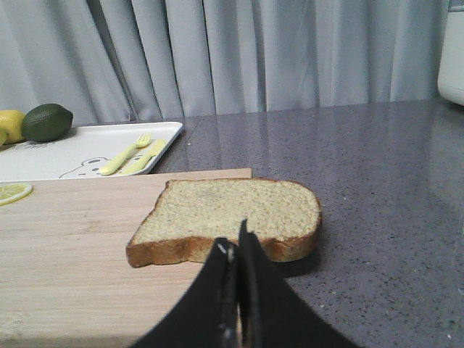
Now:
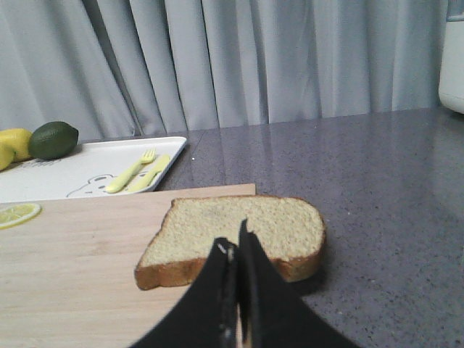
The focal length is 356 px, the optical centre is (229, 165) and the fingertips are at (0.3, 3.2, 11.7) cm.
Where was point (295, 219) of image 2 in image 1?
[291, 201]
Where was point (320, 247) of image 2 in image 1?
[315, 228]
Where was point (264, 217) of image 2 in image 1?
[259, 199]
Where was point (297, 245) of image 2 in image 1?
[292, 226]
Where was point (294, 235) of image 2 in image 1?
[290, 217]
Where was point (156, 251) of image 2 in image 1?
[149, 229]
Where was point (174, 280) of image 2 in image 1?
[166, 258]
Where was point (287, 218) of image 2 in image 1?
[283, 200]
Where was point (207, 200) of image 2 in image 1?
[202, 182]
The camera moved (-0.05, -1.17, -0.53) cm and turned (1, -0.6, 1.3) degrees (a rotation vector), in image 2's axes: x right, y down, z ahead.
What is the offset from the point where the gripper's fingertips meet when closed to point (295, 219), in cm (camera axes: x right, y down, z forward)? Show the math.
Match in image 1: (291, 201)
Lens distortion: small
Without the rotation = (291, 201) rotated by (-1, 0.6, -1.3) degrees = (296, 206)
Shift in y = 206 - 219 = -13 px
Pixels from centre = 206 - 165 = 41 px
Depth = (focal length * move down - pixels from centre * move ahead) / shift = (356 * (-1.17) - 41 * (-0.53)) / (-13) = (-416.52 - (-21.73)) / (-13) = -394.79 / (-13) = 30.4 cm
Right of the camera = (x - centre x) * depth / focal length = (295 - 229) * 30.4 / 356 = 5.6 cm
Down from the camera = (y - centre y) * depth / focal length = (219 - 165) * 30.4 / 356 = 4.6 cm
Offset = (right, down, depth) - fingertips = (5.6, 4.6, 30.4) - (0.3, 3.2, 11.7) = (5.3, 1.4, 18.7) cm
Is that point where the fingertips would close? no
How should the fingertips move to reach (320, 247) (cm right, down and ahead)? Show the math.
Match in image 1: (315, 228)
Lens distortion: small
Without the rotation = (315, 228) rotated by (-1, 0.6, -1.3) degrees = (321, 233)
Shift in y = 233 - 247 = -14 px
Pixels from centre = 233 - 165 = 68 px
Depth = (focal length * move down - pixels from centre * move ahead) / shift = (356 * (-1.17) - 68 * (-0.53)) / (-14) = (-416.52 - (-36.04)) / (-14) = -380.48 / (-14) = 27.2 cm
Right of the camera = (x - centre x) * depth / focal length = (320 - 229) * 27.2 / 356 = 7.0 cm
Down from the camera = (y - centre y) * depth / focal length = (247 - 165) * 27.2 / 356 = 6.3 cm
Offset = (right, down, depth) - fingertips = (7.0, 6.3, 27.2) - (0.3, 3.2, 11.7) = (6.7, 3.1, 15.5) cm
Is that point where the fingertips would close? no
